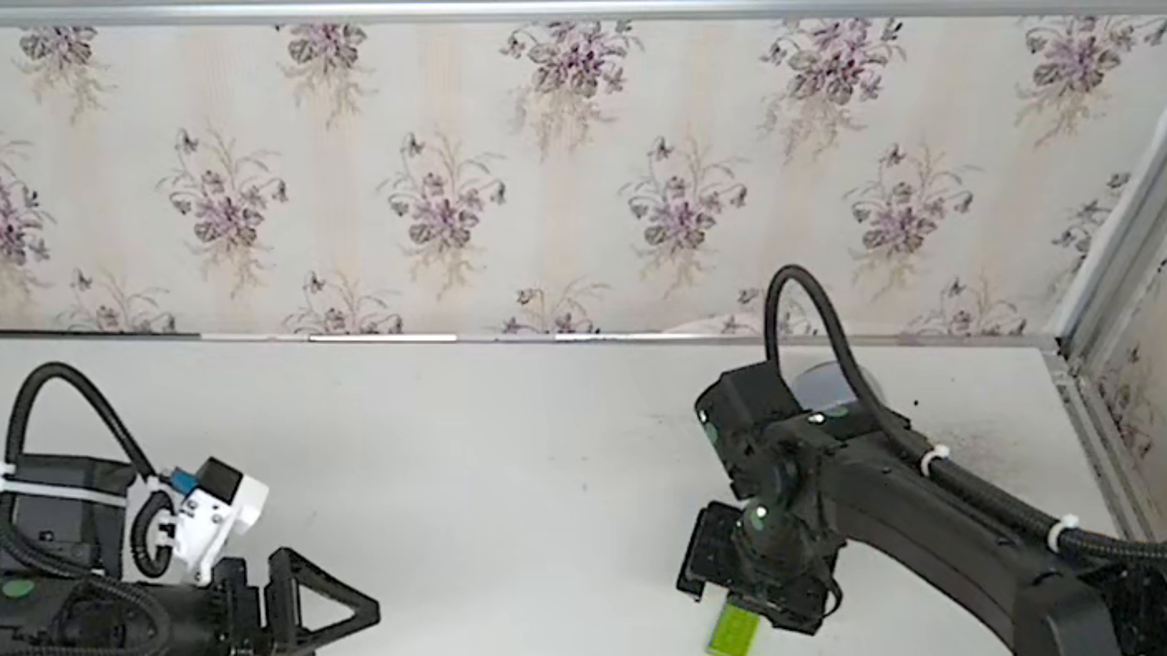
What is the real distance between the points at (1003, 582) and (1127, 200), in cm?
75.8
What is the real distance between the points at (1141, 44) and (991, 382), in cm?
33.7
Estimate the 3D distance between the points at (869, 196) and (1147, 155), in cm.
25.2
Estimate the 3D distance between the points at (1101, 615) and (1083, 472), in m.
0.695
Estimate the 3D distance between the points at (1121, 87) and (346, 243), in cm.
72.8
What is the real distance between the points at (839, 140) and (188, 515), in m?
0.722
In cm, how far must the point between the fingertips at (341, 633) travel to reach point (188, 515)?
12.6
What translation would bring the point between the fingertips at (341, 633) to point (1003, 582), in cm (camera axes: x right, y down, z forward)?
34.5, -5.5, -21.5
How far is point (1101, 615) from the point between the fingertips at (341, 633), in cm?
45.3
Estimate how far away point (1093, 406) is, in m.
1.265
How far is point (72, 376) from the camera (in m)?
0.763
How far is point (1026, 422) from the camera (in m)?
1.205
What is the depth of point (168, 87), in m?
1.102
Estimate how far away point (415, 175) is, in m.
1.173
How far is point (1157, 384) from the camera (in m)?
1.204
